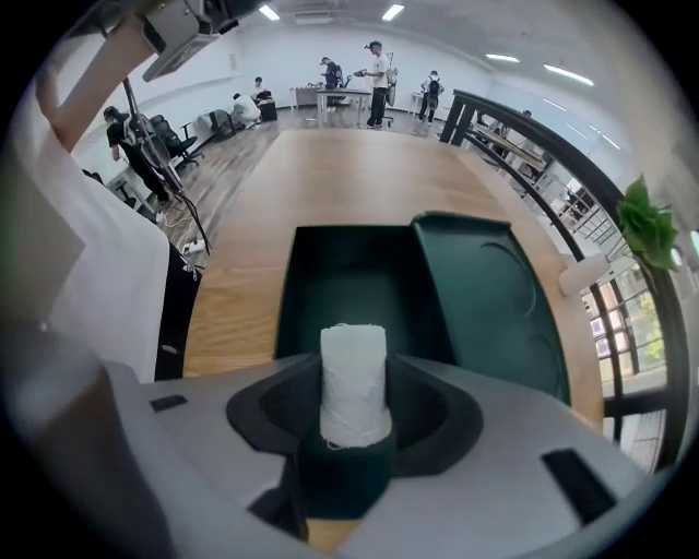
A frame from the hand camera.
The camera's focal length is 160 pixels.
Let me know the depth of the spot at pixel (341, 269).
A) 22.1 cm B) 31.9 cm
A

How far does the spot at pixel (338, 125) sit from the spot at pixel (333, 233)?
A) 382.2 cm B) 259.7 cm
A

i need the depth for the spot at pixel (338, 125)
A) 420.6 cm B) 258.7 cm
B

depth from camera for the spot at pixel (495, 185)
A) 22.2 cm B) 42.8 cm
B

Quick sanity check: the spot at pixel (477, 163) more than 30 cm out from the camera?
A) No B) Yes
B

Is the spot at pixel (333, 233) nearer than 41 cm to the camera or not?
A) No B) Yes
B

